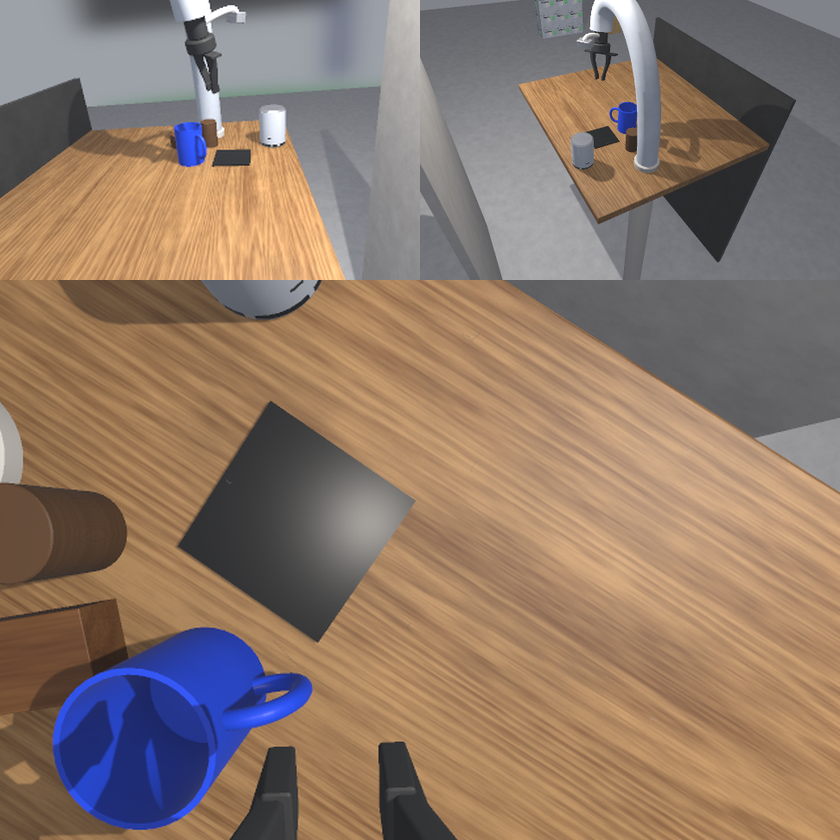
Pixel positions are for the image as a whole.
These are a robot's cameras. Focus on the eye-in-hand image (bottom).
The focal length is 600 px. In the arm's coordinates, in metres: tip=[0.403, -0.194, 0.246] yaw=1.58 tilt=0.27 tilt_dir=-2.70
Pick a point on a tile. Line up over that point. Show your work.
Tile: at (295, 522)
Spot straight below the gripper: (373, 628)
Error right in the picture ≈ -0.042 m
Error up in the picture ≈ 0.063 m
Picture right, in the arm's axes = (cos(yaw), sin(yaw)) = (cos(1.58), sin(1.58)) = (-0.009, 1.000)
Picture up, in the arm's axes = (-sin(yaw), cos(yaw)) = (-1.000, -0.009)
Move = error right * picture right + error up * picture up = -0.042 * (-0.009, 1.000) + 0.063 * (-1.000, -0.009) = (-0.063, -0.043) m
New position = tip + move = (0.403, -0.194) + (-0.063, -0.043) = (0.340, -0.237) m
Length of the move = sqrt((-0.063)^2 + (-0.043)^2) = 0.076 m
Lined up before the move (within 0.02 m)? 0.076 >= 0.02, so no
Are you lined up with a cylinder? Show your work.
Cylinder: at (37, 532)
Spot straight below the gripper: (373, 628)
Error right in the picture ≈ -0.152 m
Error up in the picture ≈ 0.061 m
Picture right, in the arm's axes = (cos(yaw), sin(yaw)) = (cos(1.58), sin(1.58)) = (-0.009, 1.000)
Picture up, in the arm's axes = (-sin(yaw), cos(yaw)) = (-1.000, -0.009)
Move = error right * picture right + error up * picture up = -0.152 * (-0.009, 1.000) + 0.061 * (-1.000, -0.009) = (-0.060, -0.153) m
New position = tip + move = (0.403, -0.194) + (-0.060, -0.153) = (0.343, -0.347) m
Length of the move = sqrt((-0.060)^2 + (-0.153)^2) = 0.164 m
Lined up (within 0.02 m)? 0.164 >= 0.02, so no
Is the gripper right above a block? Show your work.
Block: at (24, 658)
Spot straight below the gripper: (373, 628)
Error right in the picture ≈ -0.187 m
Error up in the picture ≈ -0.006 m
Picture right, in the arm's axes = (cos(yaw), sin(yaw)) = (cos(1.58), sin(1.58)) = (-0.009, 1.000)
Picture up, in the arm's axes = (-sin(yaw), cos(yaw)) = (-1.000, -0.009)
Move = error right * picture right + error up * picture up = -0.187 * (-0.009, 1.000) + (-0.006) * (-1.000, -0.009) = (0.008, -0.187) m
New position = tip + move = (0.403, -0.194) + (0.008, -0.187) = (0.411, -0.381) m
Length of the move = sqrt(0.008^2 + (-0.187)^2) = 0.187 m
Lined up (within 0.02 m)? 0.187 >= 0.02, so no
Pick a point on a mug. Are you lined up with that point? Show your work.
Mug: at (156, 734)
Spot straight below the gripper: (373, 628)
Error right in the picture ≈ -0.127 m
Error up in the picture ≈ -0.057 m
Picture right, in the arm's axes = (cos(yaw), sin(yaw)) = (cos(1.58), sin(1.58)) = (-0.009, 1.000)
Picture up, in the arm's axes = (-sin(yaw), cos(yaw)) = (-1.000, -0.009)
Move = error right * picture right + error up * picture up = -0.127 * (-0.009, 1.000) + (-0.057) * (-1.000, -0.009) = (0.058, -0.126) m
New position = tip + move = (0.403, -0.194) + (0.058, -0.126) = (0.461, -0.320) m
Length of the move = sqrt(0.058^2 + (-0.126)^2) = 0.139 m
Lined up (within 0.02 m)? 0.139 >= 0.02, so no
